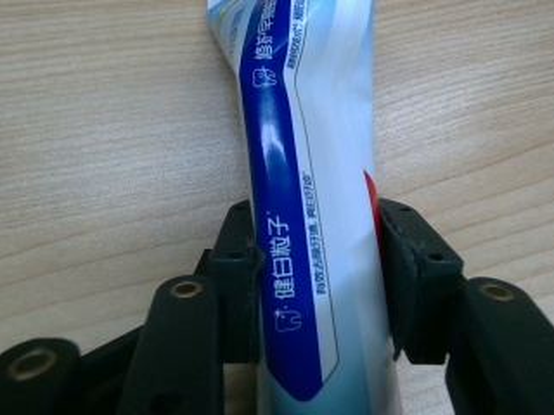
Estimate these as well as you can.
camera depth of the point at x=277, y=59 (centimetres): 8.2
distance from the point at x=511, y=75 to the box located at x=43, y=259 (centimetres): No box in this image.
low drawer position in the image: Low drawer not found.
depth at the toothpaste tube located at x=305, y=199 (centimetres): 7.9
